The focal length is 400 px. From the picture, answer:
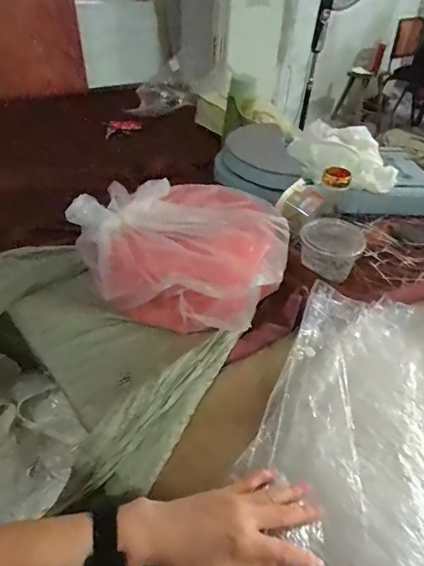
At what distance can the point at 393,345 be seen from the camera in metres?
0.57

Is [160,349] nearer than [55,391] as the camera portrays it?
Yes

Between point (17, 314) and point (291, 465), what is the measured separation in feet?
1.60

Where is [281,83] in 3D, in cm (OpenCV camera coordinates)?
(41.3, -118.8, 240.1)

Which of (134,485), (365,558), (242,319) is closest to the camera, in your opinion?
(365,558)

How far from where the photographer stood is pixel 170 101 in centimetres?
123.9

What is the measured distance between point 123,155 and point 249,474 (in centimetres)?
103.3

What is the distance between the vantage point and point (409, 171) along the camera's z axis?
3.295 feet

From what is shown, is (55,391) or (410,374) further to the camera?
(55,391)

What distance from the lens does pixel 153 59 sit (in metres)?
2.28

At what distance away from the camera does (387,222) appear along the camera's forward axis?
0.88 m

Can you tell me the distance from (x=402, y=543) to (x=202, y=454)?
0.747ft

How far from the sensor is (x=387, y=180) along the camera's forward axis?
0.87 metres

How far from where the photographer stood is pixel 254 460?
479 mm

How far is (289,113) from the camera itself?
2643mm

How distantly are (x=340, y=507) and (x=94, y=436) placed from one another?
0.941 ft

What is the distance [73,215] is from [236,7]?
5.375ft

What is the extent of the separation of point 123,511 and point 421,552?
299 millimetres

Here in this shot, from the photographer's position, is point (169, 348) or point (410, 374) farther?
point (169, 348)

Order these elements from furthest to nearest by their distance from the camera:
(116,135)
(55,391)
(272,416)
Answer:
(116,135) → (55,391) → (272,416)

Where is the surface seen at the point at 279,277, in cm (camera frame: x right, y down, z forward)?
(9.3, -0.8, 55.5)

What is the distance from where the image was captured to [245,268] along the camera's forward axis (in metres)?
0.53

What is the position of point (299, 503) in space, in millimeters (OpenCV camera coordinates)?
(95, 238, 436)
